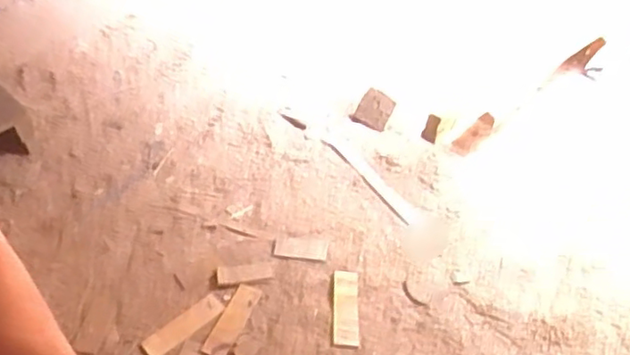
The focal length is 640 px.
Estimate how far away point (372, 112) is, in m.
1.766
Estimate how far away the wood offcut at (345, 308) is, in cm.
140.6
